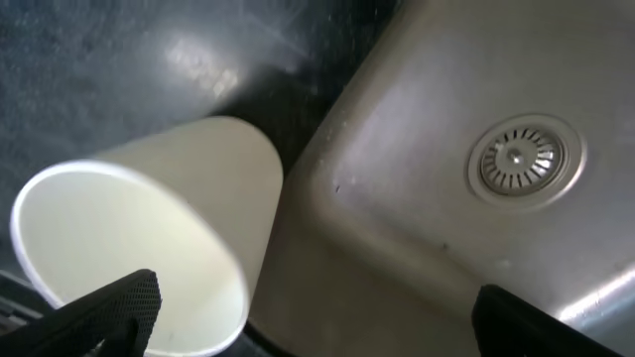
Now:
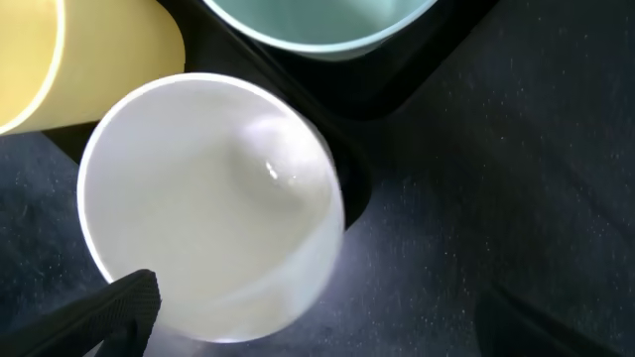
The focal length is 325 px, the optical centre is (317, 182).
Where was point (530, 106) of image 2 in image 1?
out of view
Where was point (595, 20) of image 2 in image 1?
out of view
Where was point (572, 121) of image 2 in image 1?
out of view
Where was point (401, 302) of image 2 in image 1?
out of view
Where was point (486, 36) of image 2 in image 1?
out of view
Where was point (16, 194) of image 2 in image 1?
out of view
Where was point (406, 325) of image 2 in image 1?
out of view
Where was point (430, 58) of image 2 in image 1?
out of view
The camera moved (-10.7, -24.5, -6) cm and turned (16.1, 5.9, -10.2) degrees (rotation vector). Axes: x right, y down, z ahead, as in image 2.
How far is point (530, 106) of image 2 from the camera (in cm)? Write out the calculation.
Match in image 1: out of view, so can't triangulate
Depth ≈ 15.2 cm
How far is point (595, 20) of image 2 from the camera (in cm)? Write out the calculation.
Match in image 1: out of view, so can't triangulate
Depth ≈ 14.1 cm
